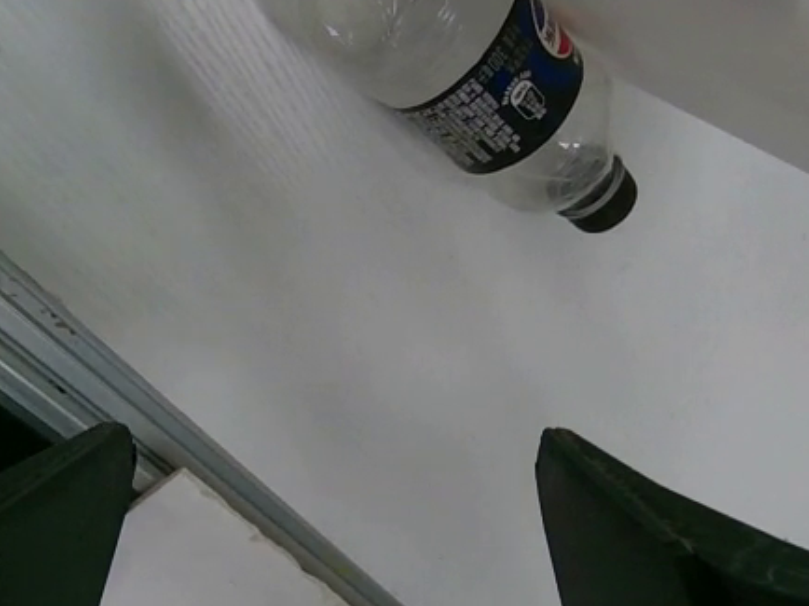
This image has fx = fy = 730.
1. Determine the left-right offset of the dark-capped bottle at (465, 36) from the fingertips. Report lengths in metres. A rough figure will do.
Close to 0.04 metres to the right.
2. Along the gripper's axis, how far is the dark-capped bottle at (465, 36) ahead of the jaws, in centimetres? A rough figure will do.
Approx. 13 centimetres.
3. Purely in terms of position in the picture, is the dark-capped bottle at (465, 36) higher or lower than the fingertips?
In the picture, the dark-capped bottle at (465, 36) appears higher than the fingertips.
